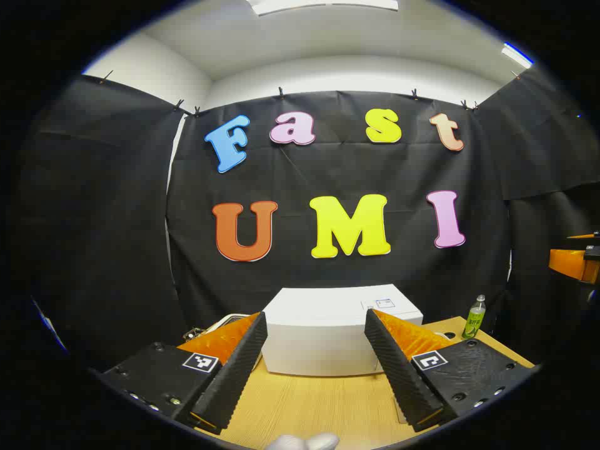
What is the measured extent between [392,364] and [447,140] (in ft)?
3.675

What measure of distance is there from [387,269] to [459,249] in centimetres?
36.5

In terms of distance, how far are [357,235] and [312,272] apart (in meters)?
0.250

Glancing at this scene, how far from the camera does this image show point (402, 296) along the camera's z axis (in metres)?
0.444

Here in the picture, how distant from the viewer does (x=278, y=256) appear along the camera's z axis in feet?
2.645

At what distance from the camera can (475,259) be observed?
62.7 cm

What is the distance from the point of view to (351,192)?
80.6cm

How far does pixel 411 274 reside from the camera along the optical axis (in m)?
0.715

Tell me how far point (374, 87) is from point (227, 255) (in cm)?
126.1

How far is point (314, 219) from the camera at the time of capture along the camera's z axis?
809mm

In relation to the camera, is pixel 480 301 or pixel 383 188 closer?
pixel 480 301

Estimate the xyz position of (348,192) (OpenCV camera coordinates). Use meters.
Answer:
(0.201, -0.154, 0.807)

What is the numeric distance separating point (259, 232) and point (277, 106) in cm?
72.4

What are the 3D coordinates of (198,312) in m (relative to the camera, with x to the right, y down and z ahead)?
(-0.511, 0.480, 0.801)

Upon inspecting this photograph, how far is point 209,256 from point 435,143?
4.063ft

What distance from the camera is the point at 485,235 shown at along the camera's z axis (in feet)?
2.007

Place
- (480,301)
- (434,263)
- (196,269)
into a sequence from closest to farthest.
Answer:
1. (480,301)
2. (434,263)
3. (196,269)

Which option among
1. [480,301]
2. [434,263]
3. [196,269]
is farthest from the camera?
[196,269]

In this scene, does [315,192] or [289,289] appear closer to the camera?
[289,289]

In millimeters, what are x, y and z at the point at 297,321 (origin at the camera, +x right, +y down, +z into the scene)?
(-10, 231, 376)

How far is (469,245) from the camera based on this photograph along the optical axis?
65.7cm

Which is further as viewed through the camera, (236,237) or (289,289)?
(236,237)

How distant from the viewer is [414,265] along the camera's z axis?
2.351 ft
